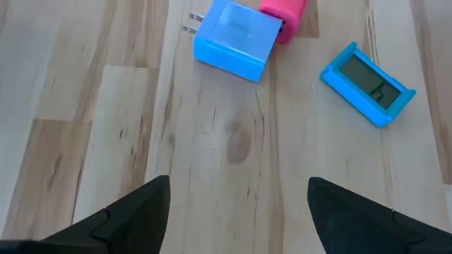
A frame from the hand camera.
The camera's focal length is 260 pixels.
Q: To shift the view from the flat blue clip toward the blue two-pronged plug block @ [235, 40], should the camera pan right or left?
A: left
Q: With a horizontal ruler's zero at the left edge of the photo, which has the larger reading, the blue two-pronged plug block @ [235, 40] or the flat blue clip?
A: the flat blue clip
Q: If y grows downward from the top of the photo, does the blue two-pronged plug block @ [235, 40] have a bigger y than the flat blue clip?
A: no
